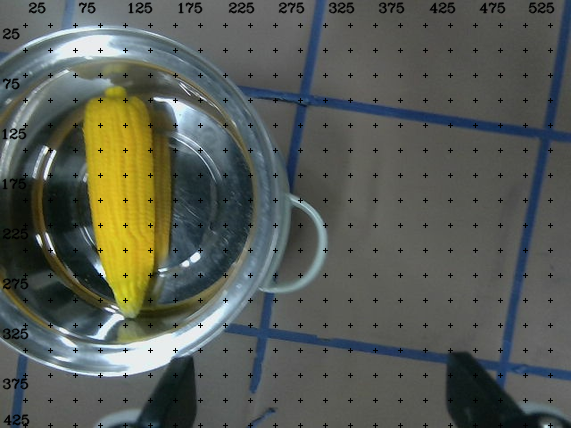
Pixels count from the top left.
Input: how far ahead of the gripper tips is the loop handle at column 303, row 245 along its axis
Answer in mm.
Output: 252 mm
